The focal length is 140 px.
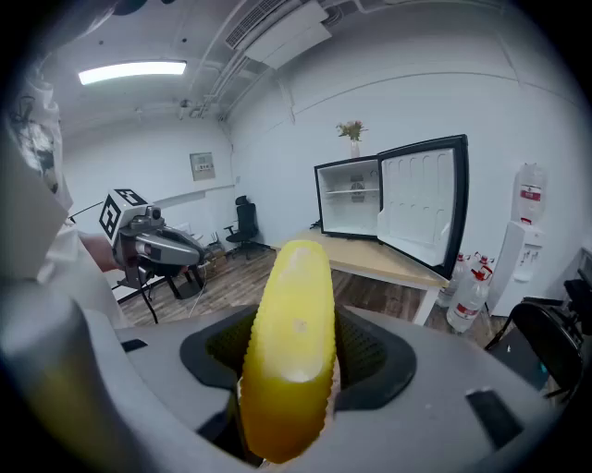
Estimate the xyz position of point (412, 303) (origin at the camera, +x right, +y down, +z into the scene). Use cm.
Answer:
(110.0, 63.2, 104.1)

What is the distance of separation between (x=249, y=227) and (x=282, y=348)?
2.930 m

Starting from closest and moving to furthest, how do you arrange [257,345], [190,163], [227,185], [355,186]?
[257,345]
[355,186]
[190,163]
[227,185]

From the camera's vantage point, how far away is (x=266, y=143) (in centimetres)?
200.5

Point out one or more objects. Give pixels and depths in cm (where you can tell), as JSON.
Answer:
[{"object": "corn", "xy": [289, 342], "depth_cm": 7.9}, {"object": "shelf", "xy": [351, 191]}]

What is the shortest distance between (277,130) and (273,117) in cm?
24.6

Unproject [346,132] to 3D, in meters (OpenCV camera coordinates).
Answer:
(0.328, -0.700, 0.773)

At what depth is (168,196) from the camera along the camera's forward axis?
6.417ft

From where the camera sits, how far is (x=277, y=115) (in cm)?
167.5

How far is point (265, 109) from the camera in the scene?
5.815 ft

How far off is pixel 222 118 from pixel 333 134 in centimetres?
276.3

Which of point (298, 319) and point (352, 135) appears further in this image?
point (352, 135)

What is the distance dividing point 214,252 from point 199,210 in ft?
2.979

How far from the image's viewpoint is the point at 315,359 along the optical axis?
7.3 cm

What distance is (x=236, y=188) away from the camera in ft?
9.784

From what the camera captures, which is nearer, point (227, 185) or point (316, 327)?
point (316, 327)

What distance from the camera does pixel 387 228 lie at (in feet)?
2.020

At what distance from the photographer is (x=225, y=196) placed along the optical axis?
2815mm
